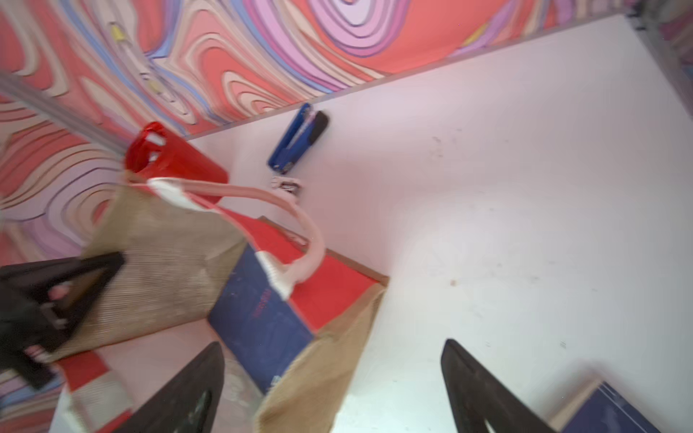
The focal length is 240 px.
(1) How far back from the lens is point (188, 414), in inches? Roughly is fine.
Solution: around 3 inches
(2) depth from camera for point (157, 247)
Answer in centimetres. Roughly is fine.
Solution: around 29 centimetres
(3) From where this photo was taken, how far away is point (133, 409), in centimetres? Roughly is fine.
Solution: around 23 centimetres
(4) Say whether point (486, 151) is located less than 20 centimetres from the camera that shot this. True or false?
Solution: false
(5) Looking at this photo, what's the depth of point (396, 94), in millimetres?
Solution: around 492 millimetres
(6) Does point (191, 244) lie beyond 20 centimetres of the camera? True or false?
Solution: true
